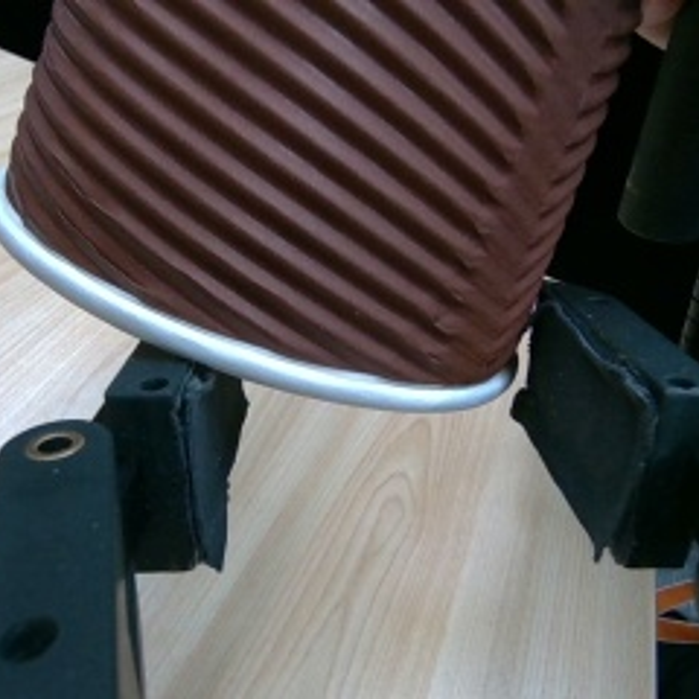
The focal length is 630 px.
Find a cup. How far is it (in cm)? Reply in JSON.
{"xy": [310, 176], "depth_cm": 7.5}
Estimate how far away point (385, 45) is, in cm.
7.0
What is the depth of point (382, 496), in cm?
27.0
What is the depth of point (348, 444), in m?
0.29
